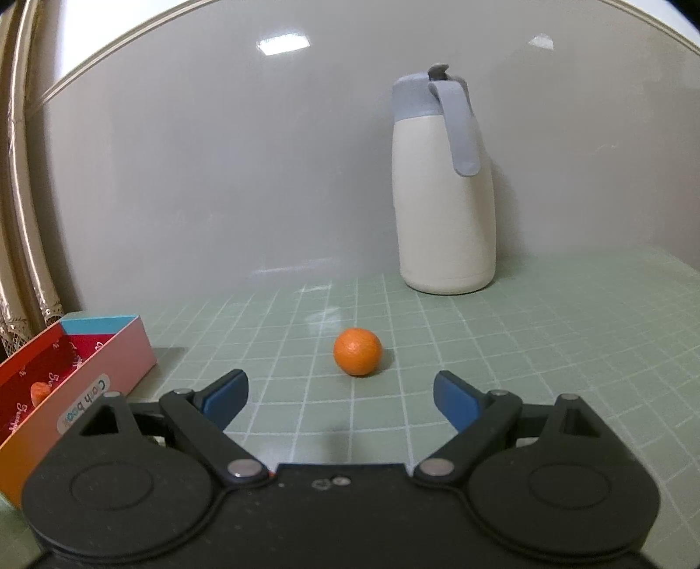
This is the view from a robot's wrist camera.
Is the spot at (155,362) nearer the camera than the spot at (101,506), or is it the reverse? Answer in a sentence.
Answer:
Comparing the spot at (155,362) with the spot at (101,506), the nearer to the camera is the spot at (101,506).
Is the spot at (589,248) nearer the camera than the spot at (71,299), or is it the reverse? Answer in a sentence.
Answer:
Comparing the spot at (589,248) with the spot at (71,299), the nearer to the camera is the spot at (589,248).
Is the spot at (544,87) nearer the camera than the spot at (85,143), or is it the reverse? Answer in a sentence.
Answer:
Comparing the spot at (544,87) with the spot at (85,143), the nearer to the camera is the spot at (544,87).
